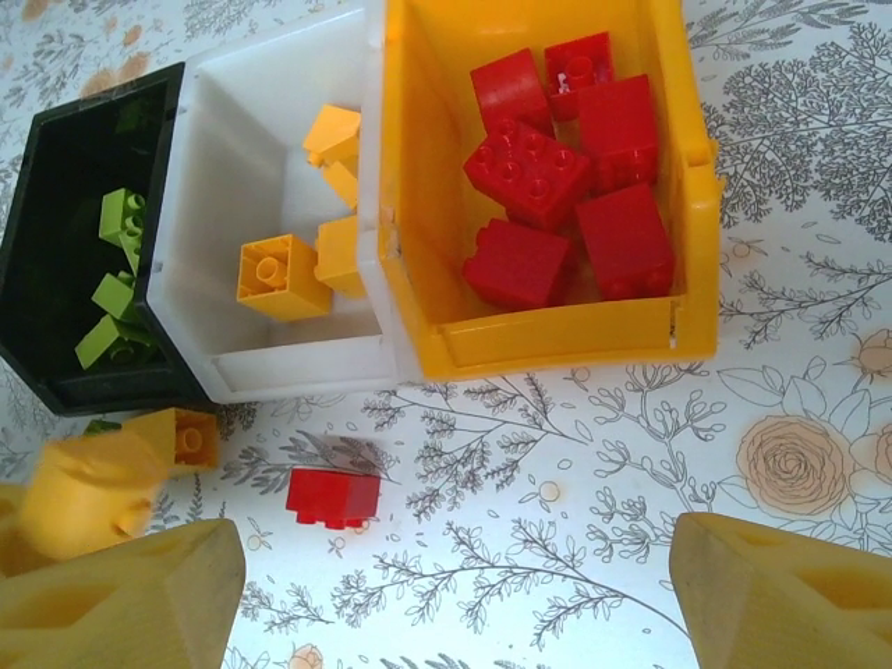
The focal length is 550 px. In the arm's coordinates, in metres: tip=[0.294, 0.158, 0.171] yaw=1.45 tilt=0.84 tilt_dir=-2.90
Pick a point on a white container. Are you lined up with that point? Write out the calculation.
White container: at (243, 184)
Going straight down, the gripper lands at: (588, 527)
Offset right in the image ≈ -0.170 m
Offset up in the image ≈ 0.188 m
Image right, in the arm's axes = (cos(yaw), sin(yaw)) = (cos(1.45), sin(1.45)) = (0.121, 0.993)
Image up, in the arm's axes = (-sin(yaw), cos(yaw)) = (-0.993, 0.121)
Move = offset right · image right + offset up · image up = -0.170 · (0.121, 0.993) + 0.188 · (-0.993, 0.121) = (-0.207, -0.146) m
Target = tip + move = (0.294, 0.158) + (-0.207, -0.146) = (0.087, 0.012) m
Length of the move = √((-0.207)² + (-0.146)²) = 0.253 m
Lined up (within 0.02 m)? 0.253 ≥ 0.02, so no
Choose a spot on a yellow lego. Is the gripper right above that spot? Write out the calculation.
Yellow lego: at (280, 286)
Going straight down, the gripper lands at: (588, 527)
Offset right in the image ≈ -0.138 m
Offset up in the image ≈ 0.119 m
Image right, in the arm's axes = (cos(yaw), sin(yaw)) = (cos(1.45), sin(1.45)) = (0.121, 0.993)
Image up, in the arm's axes = (-sin(yaw), cos(yaw)) = (-0.993, 0.121)
Move = offset right · image right + offset up · image up = -0.138 · (0.121, 0.993) + 0.119 · (-0.993, 0.121) = (-0.135, -0.123) m
Target = tip + move = (0.294, 0.158) + (-0.135, -0.123) = (0.159, 0.035) m
Length of the move = √((-0.135)² + (-0.123)²) = 0.183 m
Lined up (within 0.02 m)? 0.183 ≥ 0.02, so no
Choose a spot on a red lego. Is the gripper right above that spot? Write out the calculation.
Red lego: at (620, 223)
Going straight down, the gripper lands at: (588, 527)
Offset right in the image ≈ 0.031 m
Offset up in the image ≈ 0.120 m
Image right, in the arm's axes = (cos(yaw), sin(yaw)) = (cos(1.45), sin(1.45)) = (0.121, 0.993)
Image up, in the arm's axes = (-sin(yaw), cos(yaw)) = (-0.993, 0.121)
Move = offset right · image right + offset up · image up = 0.031 · (0.121, 0.993) + 0.120 · (-0.993, 0.121) = (-0.115, 0.045) m
Target = tip + move = (0.294, 0.158) + (-0.115, 0.045) = (0.179, 0.203) m
Length of the move = √((-0.115)² + 0.045²) = 0.123 m
Lined up (within 0.02 m)? 0.123 ≥ 0.02, so no
